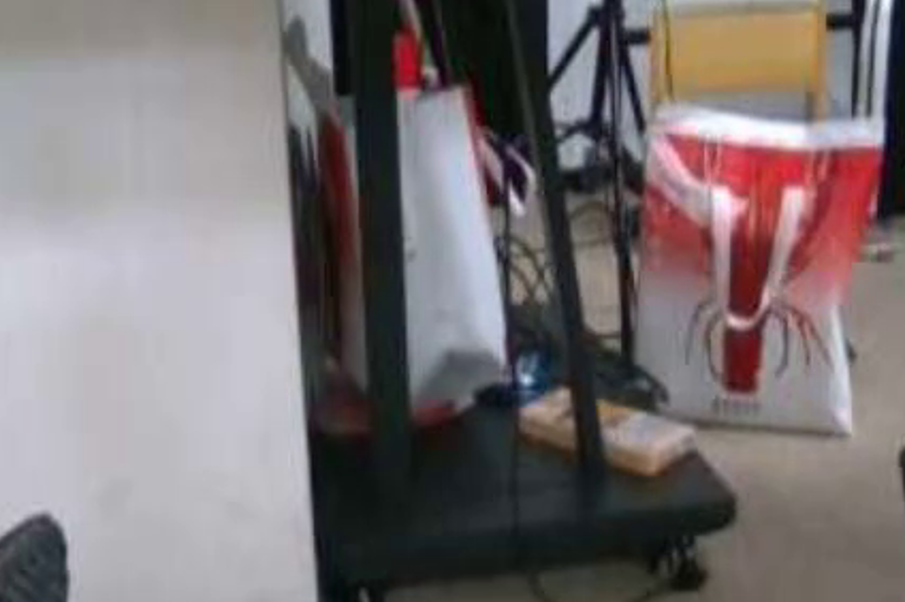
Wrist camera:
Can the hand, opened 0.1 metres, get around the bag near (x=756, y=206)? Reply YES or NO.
NO
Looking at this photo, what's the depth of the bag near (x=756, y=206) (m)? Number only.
1.33
